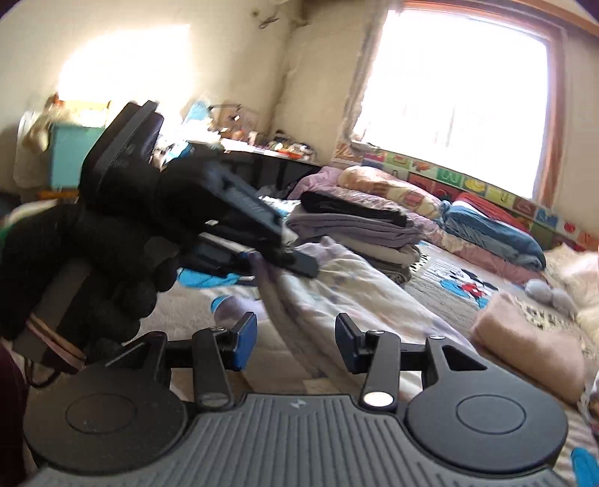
### the camera and pixel (244, 170) more than 100 cm apart?
Yes

### Depth to pixel (301, 268), please. In centimeters, please.
Looks like 20.2 cm.

### Looking at this photo, is pixel (501, 259) or pixel (207, 73) farther from where the picture was taken?
Looks like pixel (207, 73).

### Is pixel (112, 54) in front of pixel (378, 48), as seen from the camera?
Yes

### Compute the depth of pixel (84, 220) in camera coordinates. In centimeters, please.
11.9 cm or so.

### Determine the distance from pixel (244, 170) to pixel (207, 73). In centimeters, please.
~90.0 cm

